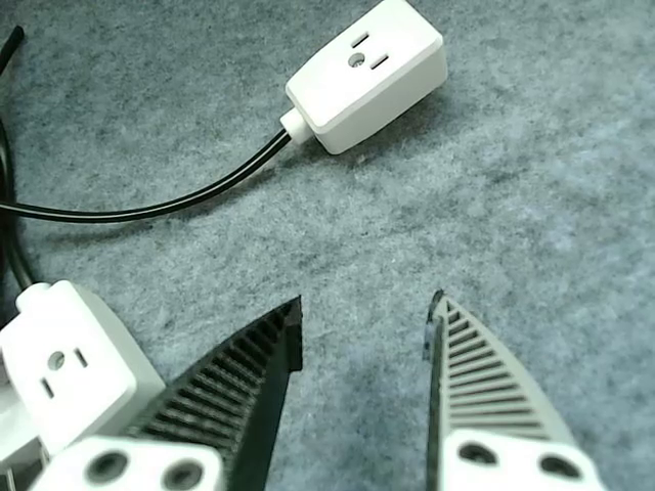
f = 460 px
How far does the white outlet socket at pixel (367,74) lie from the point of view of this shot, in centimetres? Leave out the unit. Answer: 14.4
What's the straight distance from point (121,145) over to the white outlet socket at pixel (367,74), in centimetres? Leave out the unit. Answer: 10.2
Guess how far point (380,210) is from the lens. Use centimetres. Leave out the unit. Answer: 15.0
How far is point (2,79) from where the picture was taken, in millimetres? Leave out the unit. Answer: 212
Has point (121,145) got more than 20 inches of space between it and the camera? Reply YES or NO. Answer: NO.
